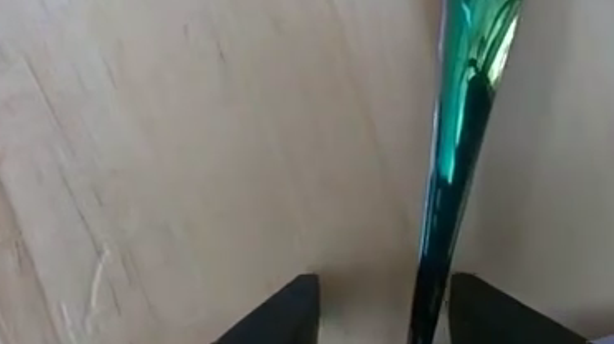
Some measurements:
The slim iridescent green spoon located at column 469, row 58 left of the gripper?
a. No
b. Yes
a
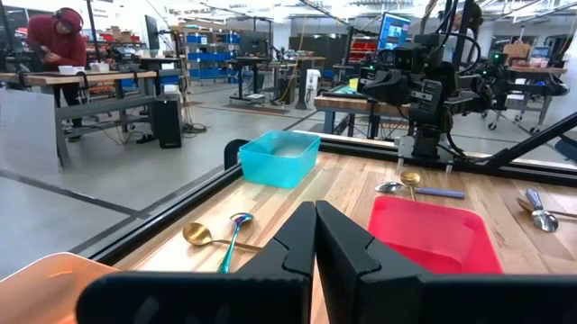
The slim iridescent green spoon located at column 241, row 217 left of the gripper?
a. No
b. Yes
b
